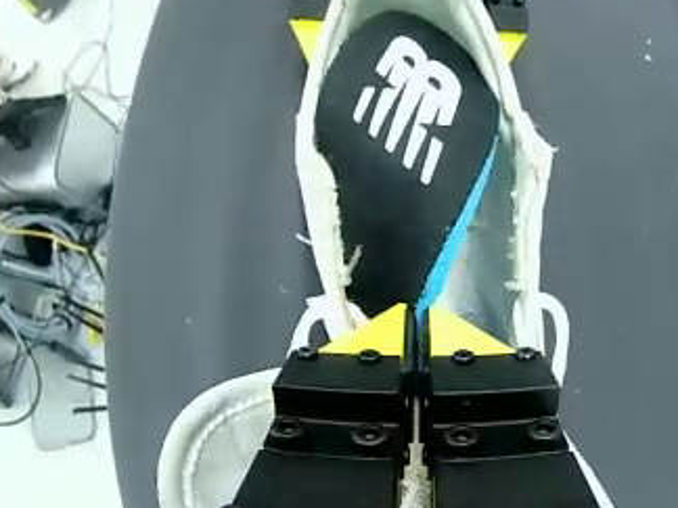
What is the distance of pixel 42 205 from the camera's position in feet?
2.802

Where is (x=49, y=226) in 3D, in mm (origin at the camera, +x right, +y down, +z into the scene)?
(-681, -17, 880)

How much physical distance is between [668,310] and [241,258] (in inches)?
9.18

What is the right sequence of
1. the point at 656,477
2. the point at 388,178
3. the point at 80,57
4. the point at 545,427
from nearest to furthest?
the point at 545,427 → the point at 388,178 → the point at 656,477 → the point at 80,57

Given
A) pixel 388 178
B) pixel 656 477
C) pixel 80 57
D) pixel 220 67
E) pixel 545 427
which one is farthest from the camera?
pixel 80 57

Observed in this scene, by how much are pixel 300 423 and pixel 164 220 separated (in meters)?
0.195

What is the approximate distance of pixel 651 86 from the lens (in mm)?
214

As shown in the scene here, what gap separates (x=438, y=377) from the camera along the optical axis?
85 mm

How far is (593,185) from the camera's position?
21.2 centimetres

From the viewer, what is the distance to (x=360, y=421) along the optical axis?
0.085m

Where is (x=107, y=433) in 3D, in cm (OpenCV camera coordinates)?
(-55.7, 45.4, 89.6)

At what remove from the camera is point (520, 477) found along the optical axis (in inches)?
2.54

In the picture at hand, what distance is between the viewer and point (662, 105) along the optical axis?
0.692ft

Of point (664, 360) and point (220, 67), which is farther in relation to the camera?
point (220, 67)

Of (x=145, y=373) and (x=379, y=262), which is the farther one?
(x=145, y=373)

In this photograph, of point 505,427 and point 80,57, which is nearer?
point 505,427

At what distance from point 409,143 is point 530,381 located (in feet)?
0.229

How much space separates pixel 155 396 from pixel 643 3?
1.345 feet

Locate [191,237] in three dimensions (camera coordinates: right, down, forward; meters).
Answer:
(-0.083, -0.006, 0.241)

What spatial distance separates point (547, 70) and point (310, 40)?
0.470ft

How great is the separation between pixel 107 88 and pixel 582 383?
1439 millimetres

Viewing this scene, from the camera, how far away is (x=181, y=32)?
0.884ft

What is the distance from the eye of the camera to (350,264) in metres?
0.131
